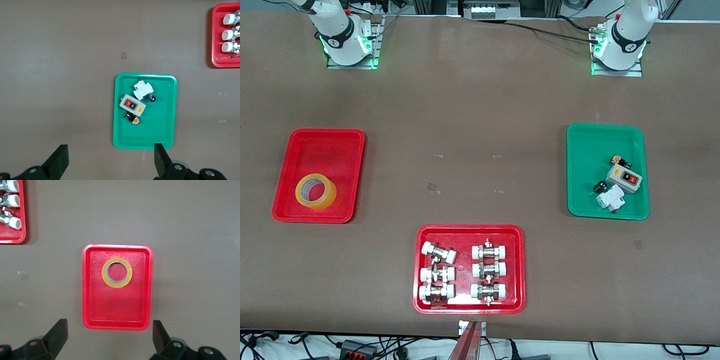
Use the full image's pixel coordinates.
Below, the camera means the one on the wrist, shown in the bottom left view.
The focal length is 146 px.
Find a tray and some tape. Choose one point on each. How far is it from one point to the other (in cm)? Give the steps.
Tray: at (94, 303), depth: about 59.1 cm
Tape: at (116, 273), depth: about 57.8 cm
Gap across the image: about 15.6 cm
Depth gap = 59.1 - 57.8 = 1.3 cm
Straight-line distance = sqrt(gap across the image^2 + depth gap^2) = sqrt(15.6^2 + 1.3^2) = 15.7 cm
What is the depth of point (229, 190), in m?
0.543
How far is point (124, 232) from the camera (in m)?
0.563
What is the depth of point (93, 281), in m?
0.582
